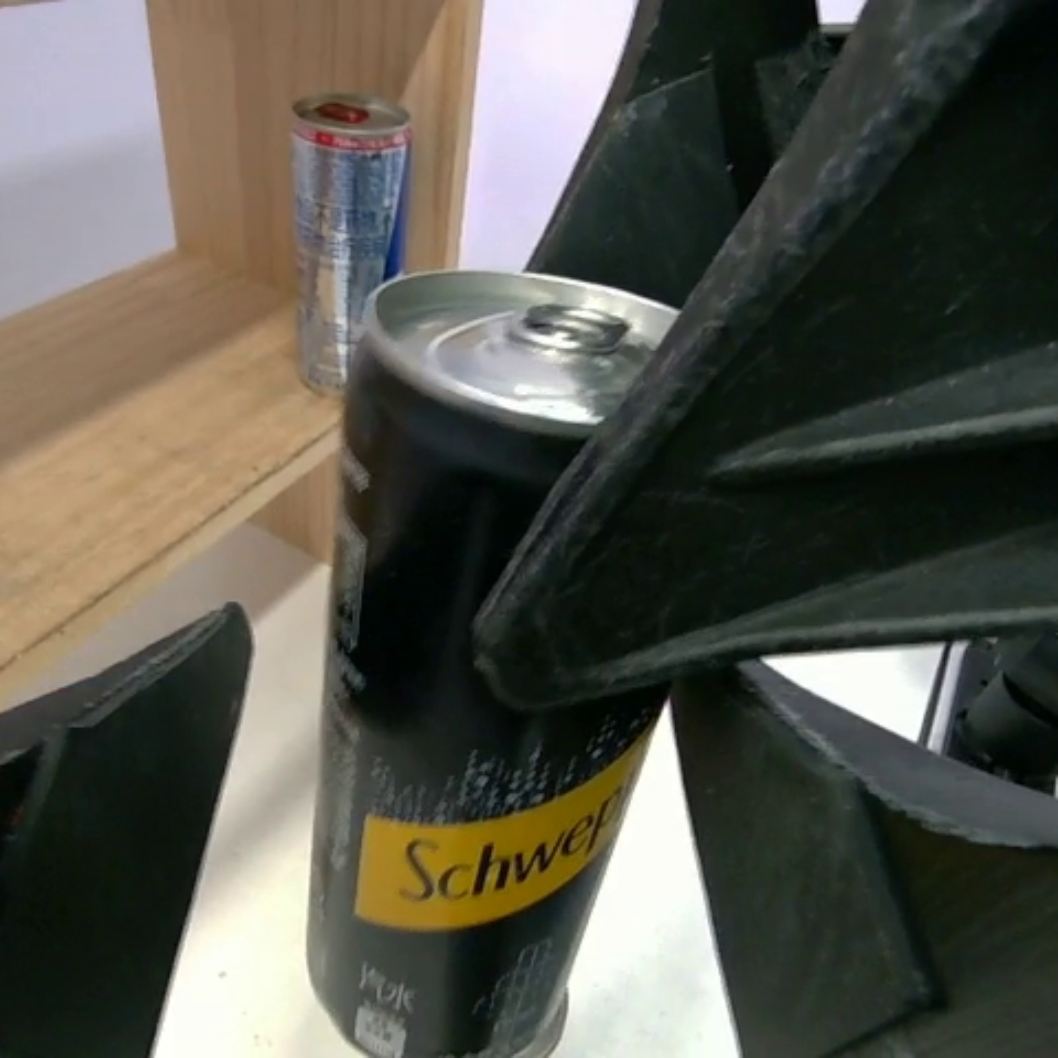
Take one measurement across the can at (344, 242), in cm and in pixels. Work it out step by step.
Real size ≈ 5.0 cm
Opposite edges: (296, 242), (404, 242)
Size in pixels = 404 - 296 = 108 px
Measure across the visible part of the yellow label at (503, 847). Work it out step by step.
Real size ≈ 4.4 cm
Opposite edges: (358, 890), (623, 812)
Size in pixels = sqrt((623 - 358)^2 + (890 - 812)^2) = 276 px
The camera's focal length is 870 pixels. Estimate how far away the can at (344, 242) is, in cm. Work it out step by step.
Distance = focal length * real size / size in pixels = 870 * 5.0 / 108 = 40.3 cm
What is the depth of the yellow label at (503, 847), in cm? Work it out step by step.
Distance = focal length * real size / size in pixels = 870 * 4.4 / 276 = 13.9 cm
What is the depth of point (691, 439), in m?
0.085
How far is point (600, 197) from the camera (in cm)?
13.8
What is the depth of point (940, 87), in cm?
6.3
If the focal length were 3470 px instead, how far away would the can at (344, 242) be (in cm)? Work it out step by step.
Distance = focal length * real size / size in pixels = 3470 * 5.0 / 108 = 160.6 cm
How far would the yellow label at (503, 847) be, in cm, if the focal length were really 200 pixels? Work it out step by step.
Distance = focal length * real size / size in pixels = 200 * 4.4 / 276 = 3.2 cm
